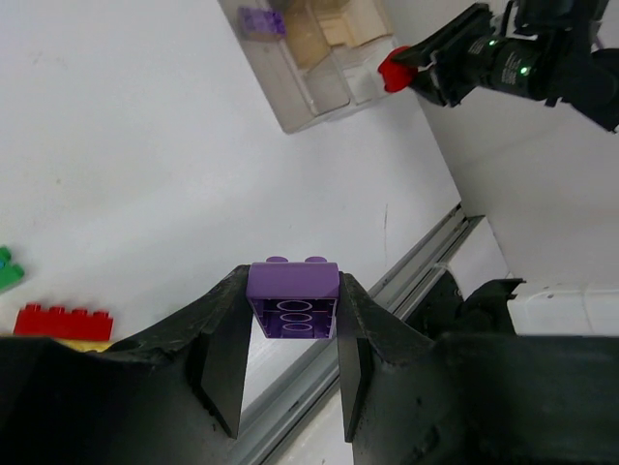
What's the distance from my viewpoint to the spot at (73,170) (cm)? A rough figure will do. Roughly 34 cm.
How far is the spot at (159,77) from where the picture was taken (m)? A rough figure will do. Roughly 0.40 m.
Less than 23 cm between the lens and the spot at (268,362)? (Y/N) N.
